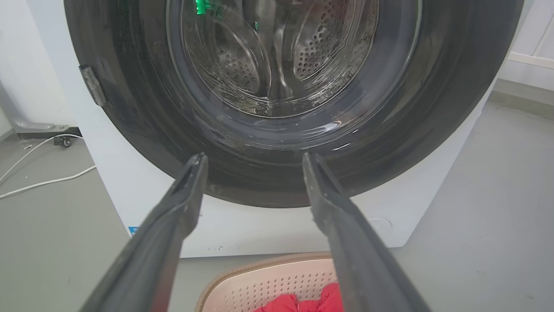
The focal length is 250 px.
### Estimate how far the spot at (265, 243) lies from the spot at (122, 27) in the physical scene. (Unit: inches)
Best guess: 18.0 inches.

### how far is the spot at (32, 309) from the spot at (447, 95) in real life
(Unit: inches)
Just about 33.5 inches.

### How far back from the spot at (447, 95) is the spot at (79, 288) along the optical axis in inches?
About 7.5 inches.

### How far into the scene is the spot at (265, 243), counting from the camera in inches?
21.0 inches.

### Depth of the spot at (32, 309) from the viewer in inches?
Approximately 18.4 inches.

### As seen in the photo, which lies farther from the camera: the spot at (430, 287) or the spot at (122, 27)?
The spot at (430, 287) is further.

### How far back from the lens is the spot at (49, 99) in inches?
Its depth is about 34.1 inches.

